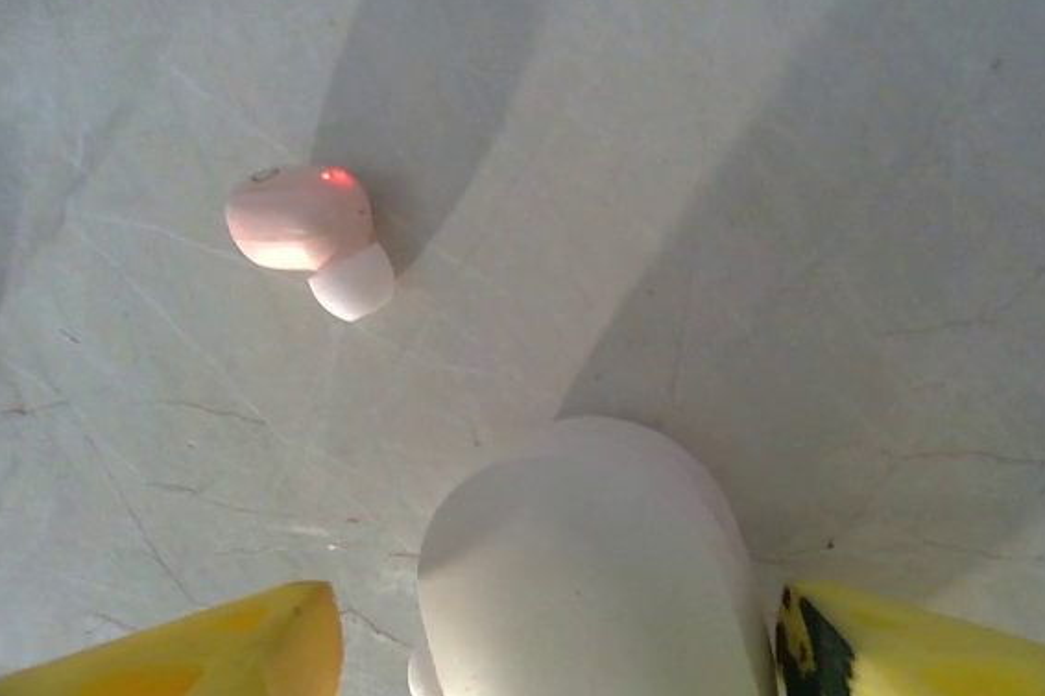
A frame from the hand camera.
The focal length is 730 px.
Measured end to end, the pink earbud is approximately 1 inch.
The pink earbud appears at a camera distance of 4 inches.
